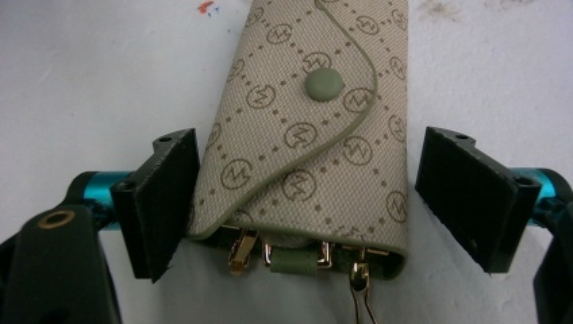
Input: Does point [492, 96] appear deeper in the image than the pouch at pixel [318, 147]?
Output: Yes
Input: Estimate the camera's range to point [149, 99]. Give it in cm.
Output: 11.8 cm
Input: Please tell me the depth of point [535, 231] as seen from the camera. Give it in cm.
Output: 9.0 cm
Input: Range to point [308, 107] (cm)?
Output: 7.7 cm
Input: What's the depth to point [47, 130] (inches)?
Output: 4.5 in
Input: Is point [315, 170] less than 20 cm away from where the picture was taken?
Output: Yes
